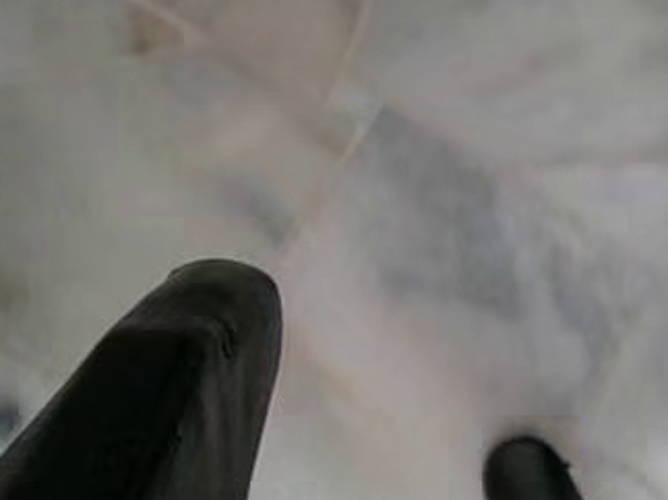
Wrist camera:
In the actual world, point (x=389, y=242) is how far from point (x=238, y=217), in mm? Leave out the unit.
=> 119
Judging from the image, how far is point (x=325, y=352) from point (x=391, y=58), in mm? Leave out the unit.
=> 233
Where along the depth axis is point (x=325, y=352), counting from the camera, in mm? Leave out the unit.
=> 657
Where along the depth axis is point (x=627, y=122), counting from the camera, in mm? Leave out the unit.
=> 624
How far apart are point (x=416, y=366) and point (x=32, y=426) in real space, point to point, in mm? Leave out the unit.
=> 587
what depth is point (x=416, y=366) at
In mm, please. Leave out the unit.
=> 645
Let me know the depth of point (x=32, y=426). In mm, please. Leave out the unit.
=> 70
